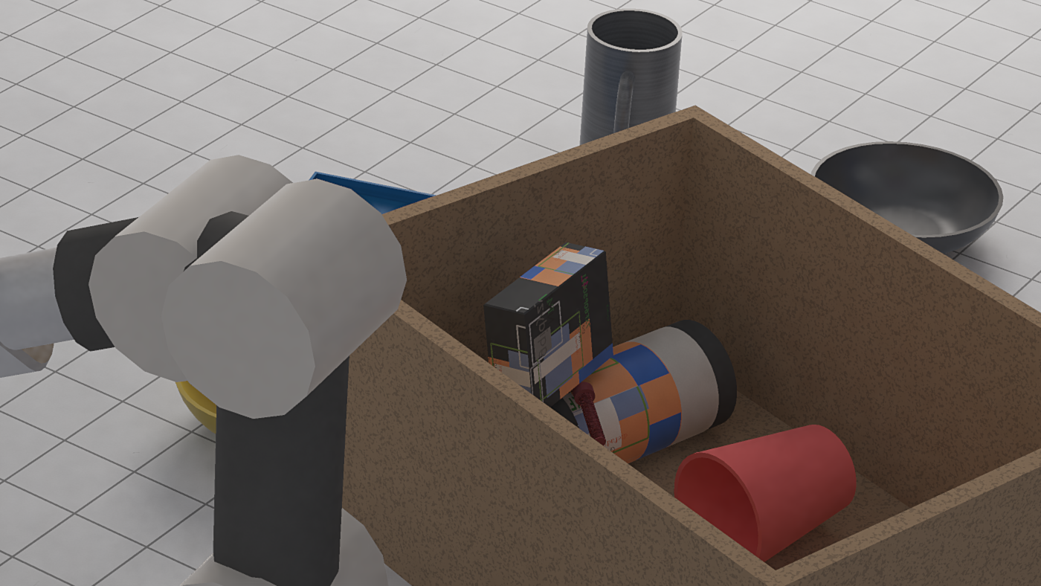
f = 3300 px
which one is more distant the cup at x=769, y=486 or the mug at x=629, y=71
mug
Estimate the distance between the camera and the box at x=552, y=323. In m, please. A rough figure will do.
1.9
Tell me how far it is between the mug at x=629, y=71 and the cup at x=769, y=486. In m, please. A rough figure will do.
0.5
Depth check: which is nearer the camera, the spot at x=656, y=46 or the bolt at x=589, y=410?
bolt at x=589, y=410
How far apart are the bolt at x=589, y=410 and the spot at x=941, y=360 in real space, point to point? In m, please. A rough figure will do.
0.2
What depth does the camera see the spot at x=715, y=272 at? In m, please. A rough figure will do.
2.1
So how far away from us is the spot at x=349, y=215 in this picture? In m, please. A rough figure will do.
1.6
